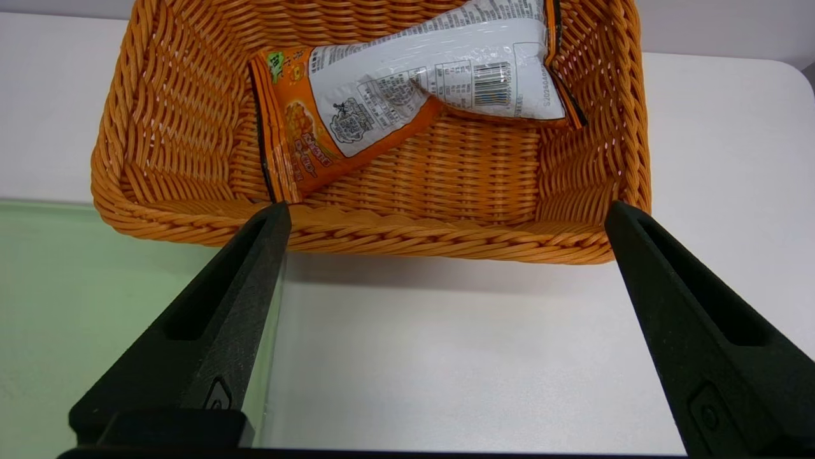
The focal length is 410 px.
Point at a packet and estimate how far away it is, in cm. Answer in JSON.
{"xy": [346, 96], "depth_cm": 23.9}
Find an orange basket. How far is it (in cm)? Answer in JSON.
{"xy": [488, 190], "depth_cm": 29.4}
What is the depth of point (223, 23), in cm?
28.8
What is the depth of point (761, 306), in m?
0.291
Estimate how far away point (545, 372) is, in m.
0.276
